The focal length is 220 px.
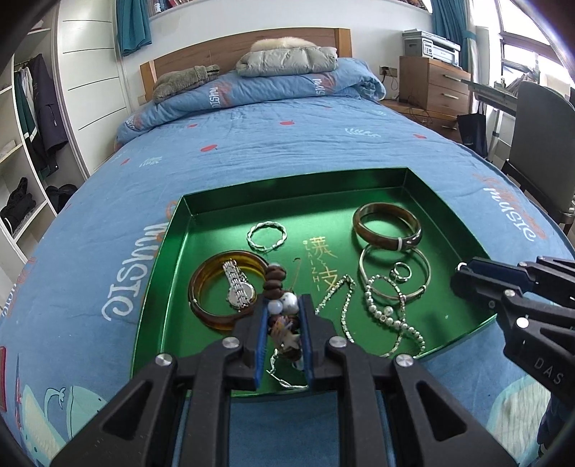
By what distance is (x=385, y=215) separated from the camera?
0.232 meters

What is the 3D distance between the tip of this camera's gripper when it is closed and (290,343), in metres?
0.034

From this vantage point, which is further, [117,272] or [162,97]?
[162,97]

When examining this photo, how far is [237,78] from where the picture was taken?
913mm

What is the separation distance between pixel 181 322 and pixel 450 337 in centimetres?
22.2

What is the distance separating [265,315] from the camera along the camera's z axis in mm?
98

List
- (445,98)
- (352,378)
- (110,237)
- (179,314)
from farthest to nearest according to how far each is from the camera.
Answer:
(445,98) → (110,237) → (179,314) → (352,378)

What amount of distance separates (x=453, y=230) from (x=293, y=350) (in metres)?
0.206

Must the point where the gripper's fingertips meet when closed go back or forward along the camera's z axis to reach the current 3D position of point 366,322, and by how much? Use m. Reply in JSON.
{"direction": "forward", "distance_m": 0.020}

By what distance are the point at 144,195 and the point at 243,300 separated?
1.047 ft

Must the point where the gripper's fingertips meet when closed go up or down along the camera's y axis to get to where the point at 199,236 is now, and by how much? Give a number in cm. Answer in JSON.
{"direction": "up", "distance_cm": 4.1}

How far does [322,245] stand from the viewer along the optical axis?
0.690 ft

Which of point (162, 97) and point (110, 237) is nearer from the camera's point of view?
point (110, 237)

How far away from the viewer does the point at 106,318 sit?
165 mm

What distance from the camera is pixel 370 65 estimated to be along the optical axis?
121.1cm

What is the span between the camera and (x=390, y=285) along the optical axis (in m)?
0.170

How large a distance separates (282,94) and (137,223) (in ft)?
3.318

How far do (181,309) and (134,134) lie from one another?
1.253 m

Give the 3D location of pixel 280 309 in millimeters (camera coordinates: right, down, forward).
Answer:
(-2, 33, 106)

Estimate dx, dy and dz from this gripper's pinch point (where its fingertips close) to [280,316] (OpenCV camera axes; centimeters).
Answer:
(-0.2, 0.2, -2.4)

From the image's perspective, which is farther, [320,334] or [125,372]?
[125,372]

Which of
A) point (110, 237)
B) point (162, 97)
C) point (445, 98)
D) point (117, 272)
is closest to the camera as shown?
point (117, 272)

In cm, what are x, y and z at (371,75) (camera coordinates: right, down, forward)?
(48.9, -93.9, 91.4)

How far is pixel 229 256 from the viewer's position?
0.192 meters

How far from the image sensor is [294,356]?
103 mm

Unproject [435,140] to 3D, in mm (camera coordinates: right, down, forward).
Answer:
(427, -287, 469)

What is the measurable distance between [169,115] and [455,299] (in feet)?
4.361
